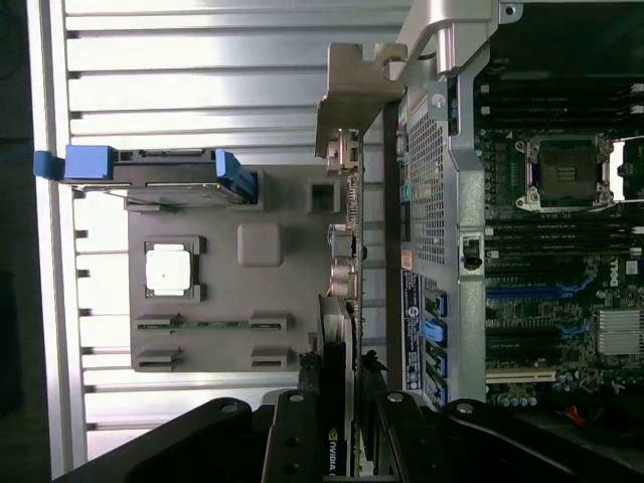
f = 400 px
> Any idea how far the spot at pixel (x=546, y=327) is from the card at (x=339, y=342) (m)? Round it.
0.33m
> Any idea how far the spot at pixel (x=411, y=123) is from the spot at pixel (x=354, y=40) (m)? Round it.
0.13m
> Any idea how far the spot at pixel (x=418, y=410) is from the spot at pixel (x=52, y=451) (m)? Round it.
0.47m
